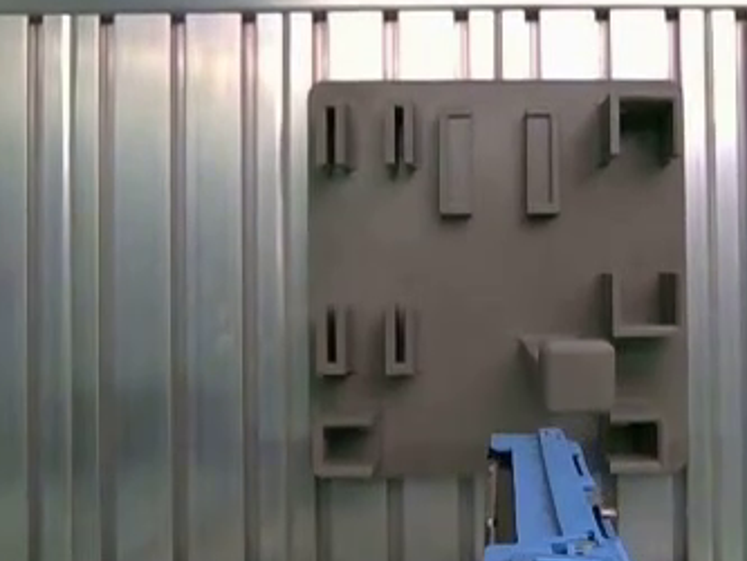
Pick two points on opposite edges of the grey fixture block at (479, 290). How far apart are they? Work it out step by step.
Physical size ≈ 20.0 cm
Edges: (308, 290), (683, 290)
Size in pixels = 683 − 308 = 375 px
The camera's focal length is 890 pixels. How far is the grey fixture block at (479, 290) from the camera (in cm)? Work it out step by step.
Distance from the camera = focal length × physical size / size in pixels = 890 × 20.0 / 375 = 47.5 cm
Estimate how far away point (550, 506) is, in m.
0.185
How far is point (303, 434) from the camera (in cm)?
49.1
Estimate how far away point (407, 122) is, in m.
0.469
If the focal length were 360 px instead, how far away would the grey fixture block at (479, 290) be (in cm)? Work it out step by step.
Distance from the camera = focal length × physical size / size in pixels = 360 × 20.0 / 375 = 19.2 cm
